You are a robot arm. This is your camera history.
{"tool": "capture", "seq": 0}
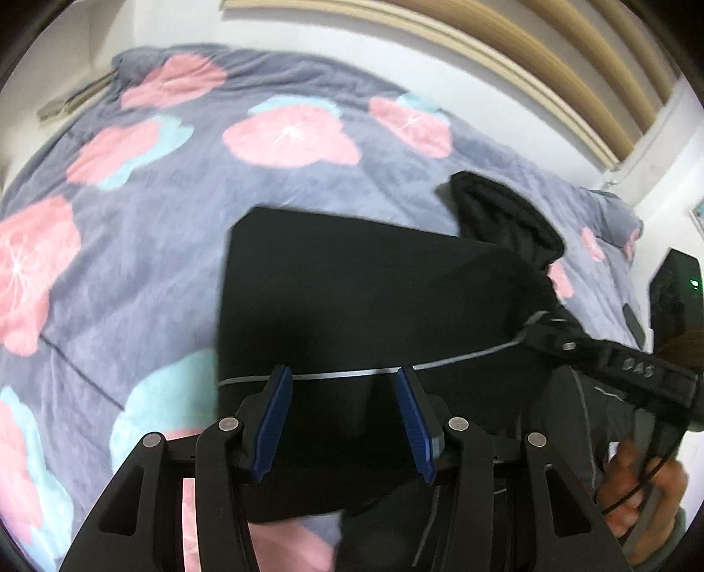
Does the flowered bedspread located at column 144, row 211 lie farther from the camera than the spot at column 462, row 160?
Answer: No
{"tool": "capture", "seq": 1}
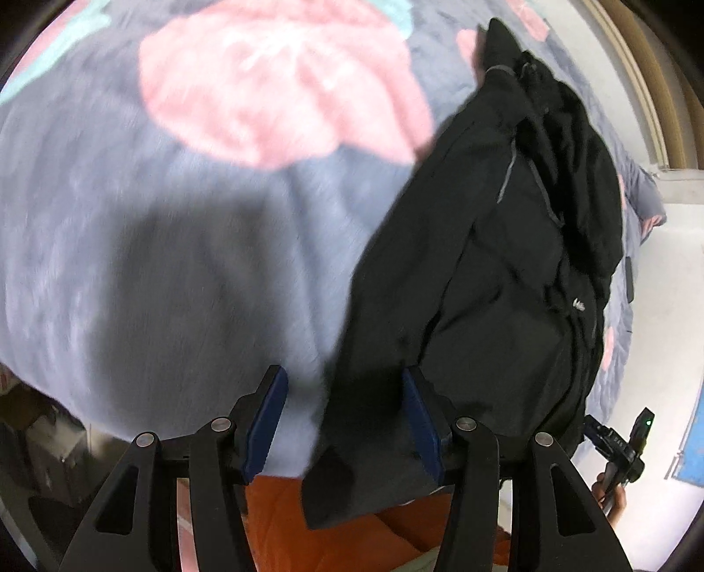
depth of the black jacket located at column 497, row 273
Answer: 17.5 cm
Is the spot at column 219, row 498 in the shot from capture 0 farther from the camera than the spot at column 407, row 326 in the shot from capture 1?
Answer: No
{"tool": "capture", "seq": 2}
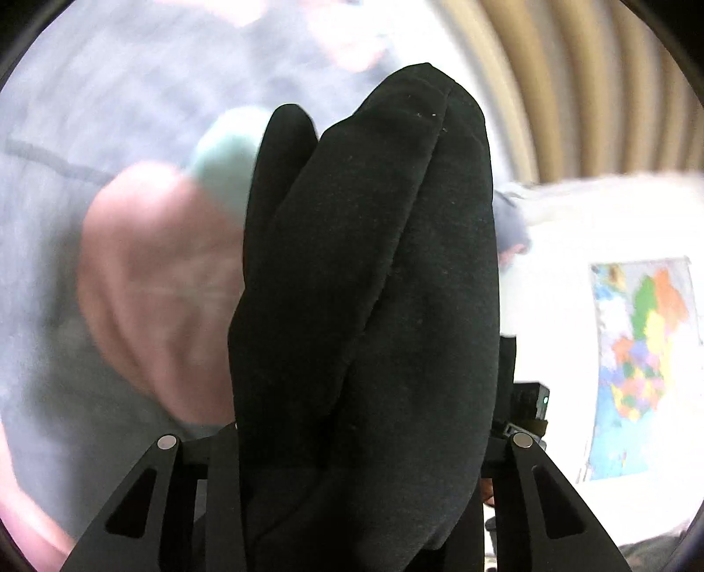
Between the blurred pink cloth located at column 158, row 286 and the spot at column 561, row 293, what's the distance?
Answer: 114.4 cm
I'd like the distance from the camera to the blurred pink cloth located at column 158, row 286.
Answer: 14.0 cm
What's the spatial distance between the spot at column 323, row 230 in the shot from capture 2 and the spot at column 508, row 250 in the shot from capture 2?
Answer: 94.4 cm
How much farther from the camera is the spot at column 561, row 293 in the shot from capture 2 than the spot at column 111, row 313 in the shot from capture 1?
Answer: 71.0 cm
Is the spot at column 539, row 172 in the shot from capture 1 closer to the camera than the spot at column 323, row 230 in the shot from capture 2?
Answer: No
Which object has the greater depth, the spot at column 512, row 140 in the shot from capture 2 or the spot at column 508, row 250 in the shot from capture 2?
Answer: The spot at column 508, row 250 in the shot from capture 2
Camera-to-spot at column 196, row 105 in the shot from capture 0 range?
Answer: 38.2 cm
